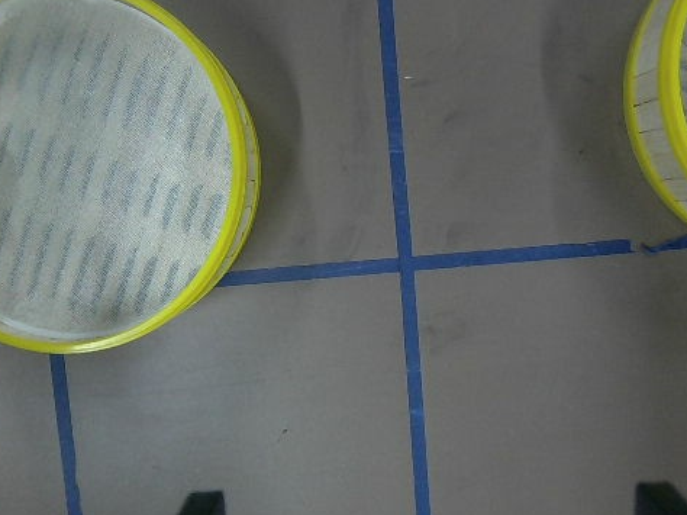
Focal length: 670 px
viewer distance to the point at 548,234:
44.6 cm.
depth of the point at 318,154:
44.9 cm.
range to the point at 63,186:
43.0 cm.
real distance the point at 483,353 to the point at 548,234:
9.2 cm.
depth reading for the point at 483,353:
45.6 cm.
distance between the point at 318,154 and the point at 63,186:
16.2 cm.
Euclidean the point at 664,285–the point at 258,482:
31.1 cm.
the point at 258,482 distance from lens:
47.2 cm.
